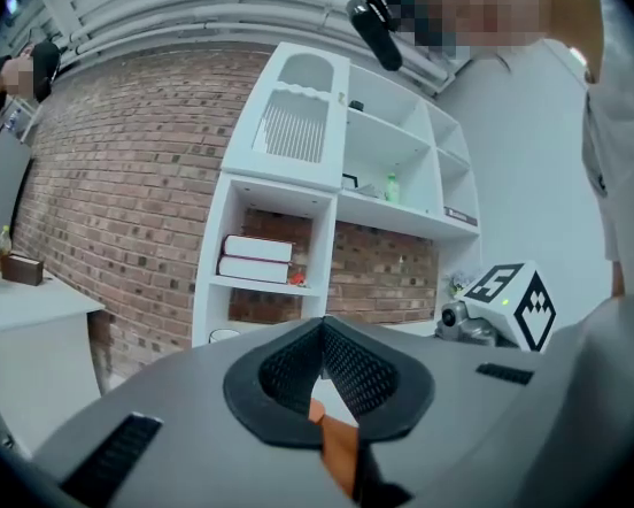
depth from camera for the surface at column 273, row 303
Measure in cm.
Looks like 67.7 cm.

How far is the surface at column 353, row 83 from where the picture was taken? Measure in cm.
I'd estimate 55.7 cm.

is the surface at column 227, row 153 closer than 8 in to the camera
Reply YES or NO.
NO.

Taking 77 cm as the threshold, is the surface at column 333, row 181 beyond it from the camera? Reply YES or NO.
NO.

